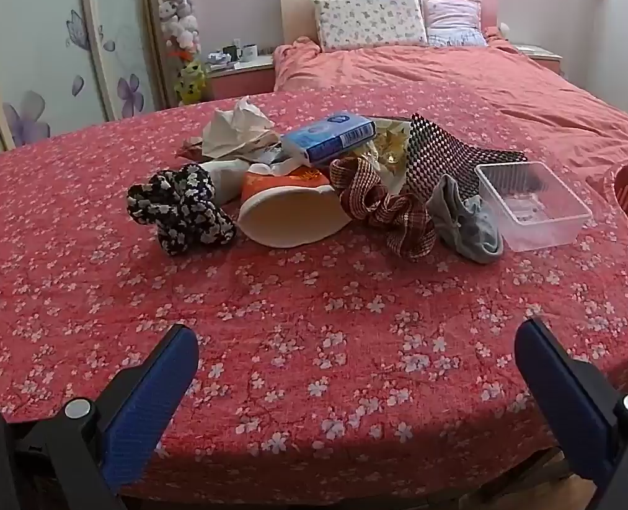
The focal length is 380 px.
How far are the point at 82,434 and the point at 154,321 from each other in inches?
7.76

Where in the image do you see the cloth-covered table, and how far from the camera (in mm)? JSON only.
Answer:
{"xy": [50, 285], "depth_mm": 282}

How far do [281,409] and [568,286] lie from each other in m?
0.21

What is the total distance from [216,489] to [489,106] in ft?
1.90

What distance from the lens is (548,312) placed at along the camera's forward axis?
21.6cm

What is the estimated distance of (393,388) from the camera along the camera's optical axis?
19.4 centimetres

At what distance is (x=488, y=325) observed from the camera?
0.712 ft

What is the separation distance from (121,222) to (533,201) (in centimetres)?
39.6

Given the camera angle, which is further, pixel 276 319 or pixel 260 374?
pixel 276 319

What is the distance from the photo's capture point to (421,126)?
0.32m

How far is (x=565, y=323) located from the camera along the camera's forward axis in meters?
0.21

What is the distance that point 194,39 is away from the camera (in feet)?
6.83

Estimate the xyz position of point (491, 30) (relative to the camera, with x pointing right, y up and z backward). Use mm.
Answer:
(1198, 1540, -2091)

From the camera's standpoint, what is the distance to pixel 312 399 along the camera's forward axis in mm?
195

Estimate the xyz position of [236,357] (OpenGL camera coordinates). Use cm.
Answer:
(-4.7, -6.2, -22.1)

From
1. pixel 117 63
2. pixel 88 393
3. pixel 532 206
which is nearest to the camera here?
pixel 88 393

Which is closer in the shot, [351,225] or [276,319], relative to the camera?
[276,319]

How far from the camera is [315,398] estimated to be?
19.6 centimetres
